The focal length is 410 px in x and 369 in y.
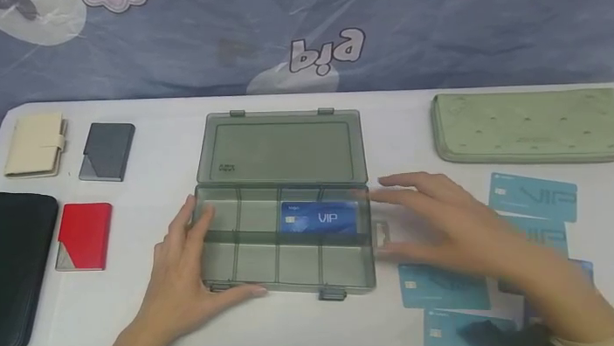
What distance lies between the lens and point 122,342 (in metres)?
0.365

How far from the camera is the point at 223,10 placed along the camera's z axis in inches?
19.70

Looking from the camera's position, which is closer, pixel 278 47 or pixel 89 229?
pixel 89 229

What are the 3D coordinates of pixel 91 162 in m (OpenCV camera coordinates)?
(-0.289, -0.021, 0.521)

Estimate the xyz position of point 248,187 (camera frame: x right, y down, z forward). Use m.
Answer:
(-0.070, 0.020, 0.508)

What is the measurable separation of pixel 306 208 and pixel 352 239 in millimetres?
66

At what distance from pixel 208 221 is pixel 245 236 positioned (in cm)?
6.4

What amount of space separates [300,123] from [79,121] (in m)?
0.319

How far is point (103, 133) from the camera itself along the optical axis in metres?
0.549

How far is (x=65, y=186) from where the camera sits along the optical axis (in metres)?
0.509

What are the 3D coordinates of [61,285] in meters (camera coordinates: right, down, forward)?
(-0.290, 0.147, 0.432)

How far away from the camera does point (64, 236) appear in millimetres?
460

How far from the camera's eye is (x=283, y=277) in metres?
0.455

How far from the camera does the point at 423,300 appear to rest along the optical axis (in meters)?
0.457

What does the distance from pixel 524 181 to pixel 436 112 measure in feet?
0.434

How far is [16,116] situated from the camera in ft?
1.822

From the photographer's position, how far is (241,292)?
0.411 meters

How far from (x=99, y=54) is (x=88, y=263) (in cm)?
30.7

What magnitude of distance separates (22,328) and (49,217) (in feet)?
0.506
